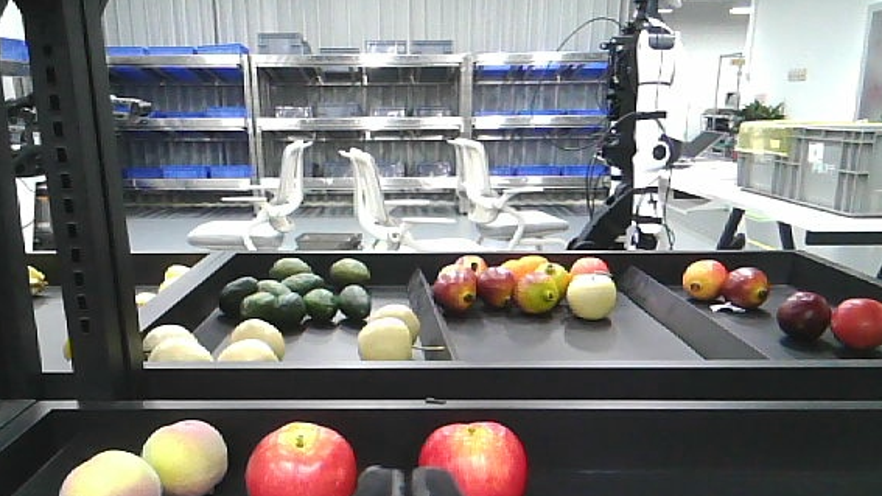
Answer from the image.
Query: Set the gripper width for the dark red apple at column 805, row 311: how wide is it? Measure in cm. Just the number.
Result: 8
Query: Let me know the depth of the bright red apple at column 497, row 283. Measure in cm. Just the number.
Result: 138
